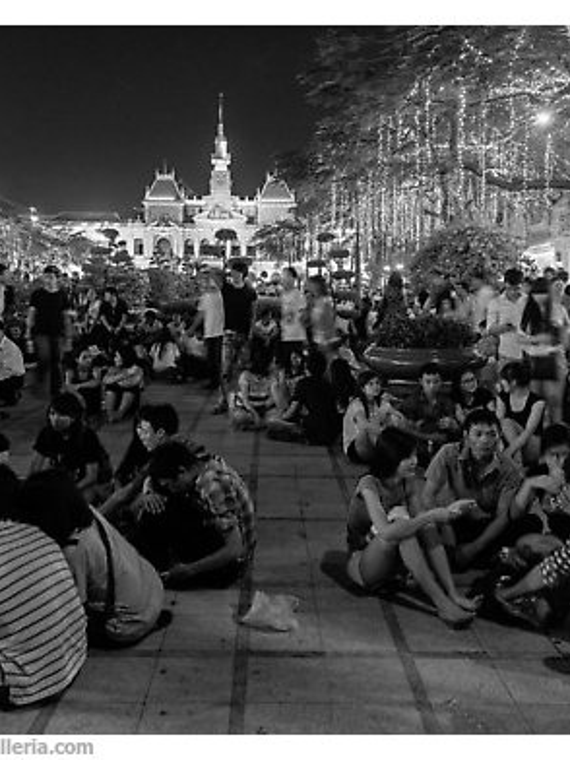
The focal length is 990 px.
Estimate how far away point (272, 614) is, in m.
4.68
